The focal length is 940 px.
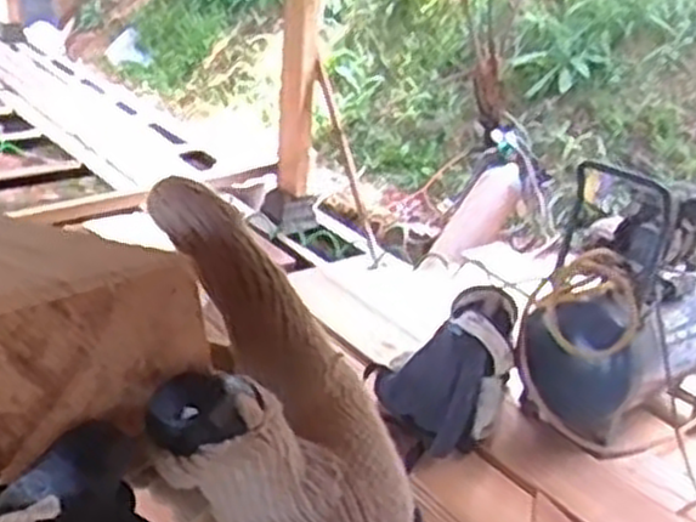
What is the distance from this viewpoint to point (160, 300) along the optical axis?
0.246 meters

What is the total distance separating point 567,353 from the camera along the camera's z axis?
6.755ft

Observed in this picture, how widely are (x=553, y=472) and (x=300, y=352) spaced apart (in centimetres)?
185.8

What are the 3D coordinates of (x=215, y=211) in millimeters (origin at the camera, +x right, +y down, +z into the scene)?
(-45, -16, 311)

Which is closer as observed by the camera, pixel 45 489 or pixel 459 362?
pixel 45 489

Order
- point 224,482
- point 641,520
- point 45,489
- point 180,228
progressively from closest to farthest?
point 45,489 < point 224,482 < point 180,228 < point 641,520

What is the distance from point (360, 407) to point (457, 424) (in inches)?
69.99

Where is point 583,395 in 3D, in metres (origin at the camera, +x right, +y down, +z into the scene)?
(0.522, 0.301, 2.126)

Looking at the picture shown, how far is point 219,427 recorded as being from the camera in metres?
0.246

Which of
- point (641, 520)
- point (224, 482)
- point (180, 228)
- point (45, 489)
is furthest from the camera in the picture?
point (641, 520)

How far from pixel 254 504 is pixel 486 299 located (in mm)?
2038

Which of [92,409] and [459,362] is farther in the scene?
[459,362]

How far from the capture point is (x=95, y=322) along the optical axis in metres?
0.235

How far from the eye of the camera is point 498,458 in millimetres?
2066

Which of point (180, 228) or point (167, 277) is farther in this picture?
point (180, 228)

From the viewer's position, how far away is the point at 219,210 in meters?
0.312

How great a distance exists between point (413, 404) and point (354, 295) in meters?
0.754

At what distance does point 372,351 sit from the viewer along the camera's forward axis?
8.093 feet

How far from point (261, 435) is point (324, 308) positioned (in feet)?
8.008

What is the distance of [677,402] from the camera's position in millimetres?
2392

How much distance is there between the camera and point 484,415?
211.0cm

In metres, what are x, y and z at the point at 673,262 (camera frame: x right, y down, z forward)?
(0.727, 0.006, 2.165)

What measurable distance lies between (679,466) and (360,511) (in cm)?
203.4
